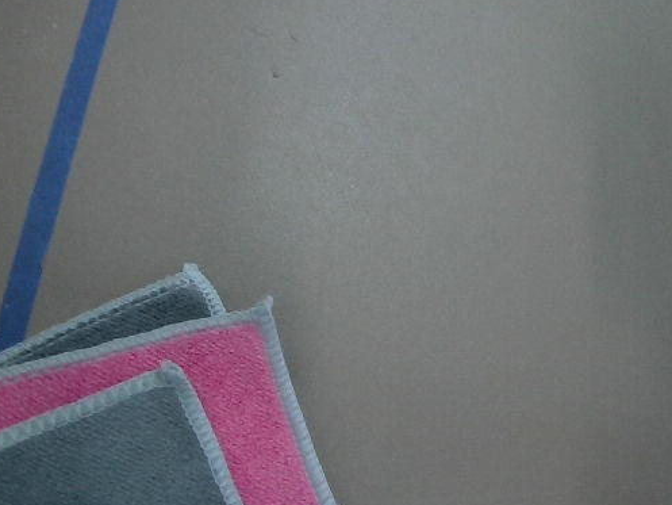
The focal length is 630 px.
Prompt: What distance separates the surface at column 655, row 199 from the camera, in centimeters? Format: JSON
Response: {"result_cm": 34}

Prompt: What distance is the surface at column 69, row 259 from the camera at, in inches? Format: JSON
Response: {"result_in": 9}

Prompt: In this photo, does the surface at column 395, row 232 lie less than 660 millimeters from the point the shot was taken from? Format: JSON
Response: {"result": true}

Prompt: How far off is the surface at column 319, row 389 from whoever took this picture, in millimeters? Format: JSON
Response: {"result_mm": 249}

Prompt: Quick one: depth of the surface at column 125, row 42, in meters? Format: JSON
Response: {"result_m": 0.25}

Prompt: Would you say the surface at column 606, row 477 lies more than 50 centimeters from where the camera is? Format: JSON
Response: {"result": false}

